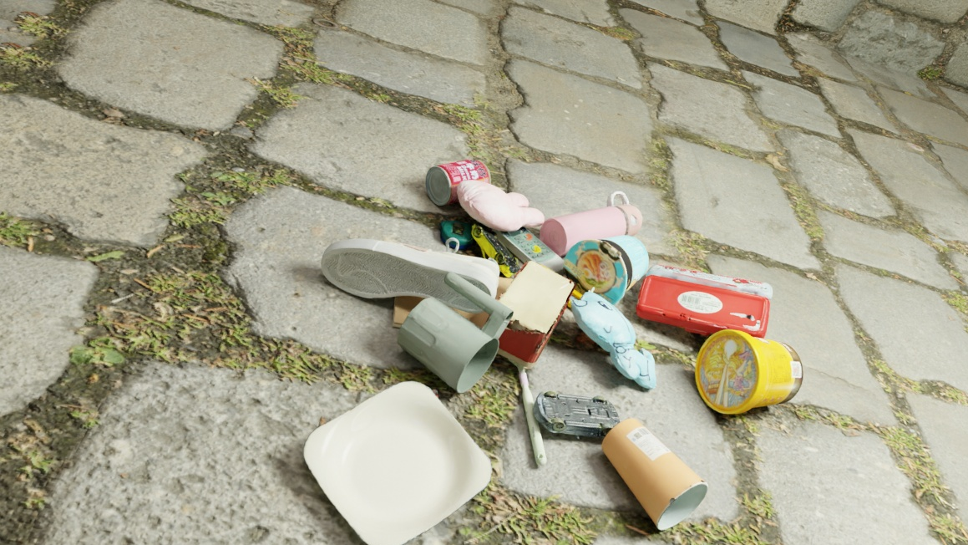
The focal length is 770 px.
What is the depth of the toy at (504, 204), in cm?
123.9
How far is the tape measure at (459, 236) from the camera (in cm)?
120.7
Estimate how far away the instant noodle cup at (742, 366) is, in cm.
110.7
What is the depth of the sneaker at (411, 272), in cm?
104.2
